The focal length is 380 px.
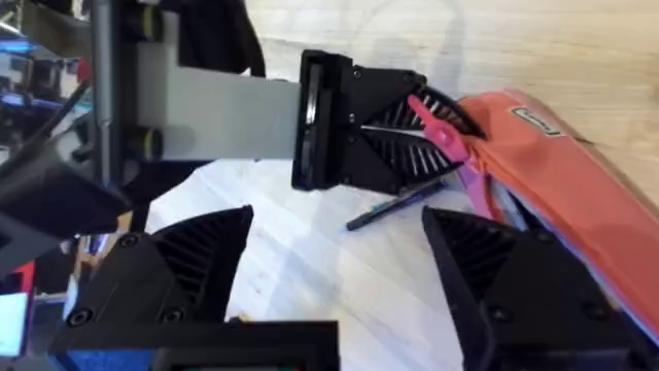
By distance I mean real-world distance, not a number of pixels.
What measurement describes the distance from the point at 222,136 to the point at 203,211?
1.666ft

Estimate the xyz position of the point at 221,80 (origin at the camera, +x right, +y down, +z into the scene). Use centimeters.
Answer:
(-6.9, -6.1, 23.1)

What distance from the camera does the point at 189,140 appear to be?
22.8 cm

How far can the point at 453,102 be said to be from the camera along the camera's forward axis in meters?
0.249

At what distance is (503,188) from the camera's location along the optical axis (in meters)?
0.254

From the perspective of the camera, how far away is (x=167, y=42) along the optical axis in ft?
0.682

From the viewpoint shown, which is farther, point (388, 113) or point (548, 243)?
point (388, 113)

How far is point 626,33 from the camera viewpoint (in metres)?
0.265

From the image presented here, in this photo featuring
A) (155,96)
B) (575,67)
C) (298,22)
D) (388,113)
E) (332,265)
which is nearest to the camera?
(155,96)

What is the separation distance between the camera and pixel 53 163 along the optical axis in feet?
0.771

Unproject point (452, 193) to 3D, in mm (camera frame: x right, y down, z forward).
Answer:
(111, 12, 352)

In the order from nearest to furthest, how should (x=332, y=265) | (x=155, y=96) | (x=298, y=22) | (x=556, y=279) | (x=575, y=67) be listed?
(x=556, y=279)
(x=155, y=96)
(x=575, y=67)
(x=332, y=265)
(x=298, y=22)

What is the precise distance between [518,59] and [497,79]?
0.073 feet

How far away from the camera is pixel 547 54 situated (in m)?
0.301

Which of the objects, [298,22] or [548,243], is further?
[298,22]

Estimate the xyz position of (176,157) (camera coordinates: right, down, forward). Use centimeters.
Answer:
(-9.4, -1.4, 22.6)

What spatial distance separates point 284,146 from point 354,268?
0.712 feet

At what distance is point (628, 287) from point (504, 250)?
99 mm

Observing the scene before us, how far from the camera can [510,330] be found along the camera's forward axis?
10.4 centimetres

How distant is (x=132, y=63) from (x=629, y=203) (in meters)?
0.286

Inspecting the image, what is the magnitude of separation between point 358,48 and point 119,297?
0.400 m

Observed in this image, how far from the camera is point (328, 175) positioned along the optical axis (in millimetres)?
273

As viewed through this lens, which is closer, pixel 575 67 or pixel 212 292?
pixel 212 292
